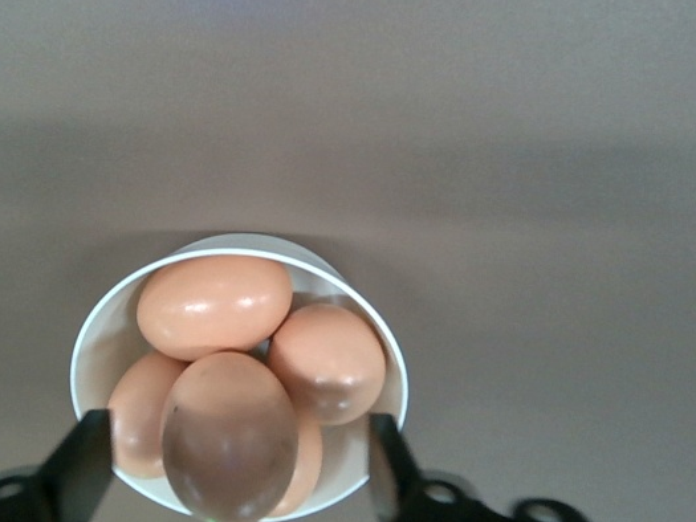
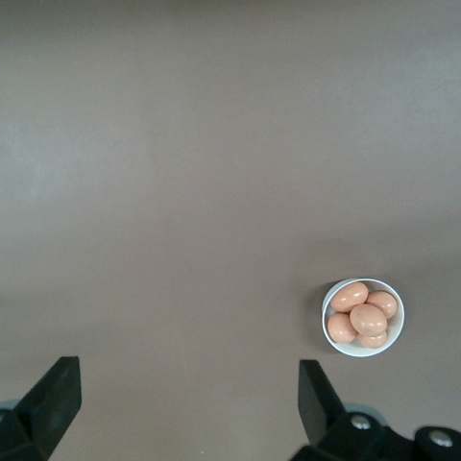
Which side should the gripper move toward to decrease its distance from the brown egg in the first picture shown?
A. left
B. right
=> A
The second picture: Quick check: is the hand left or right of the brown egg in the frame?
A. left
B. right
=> A
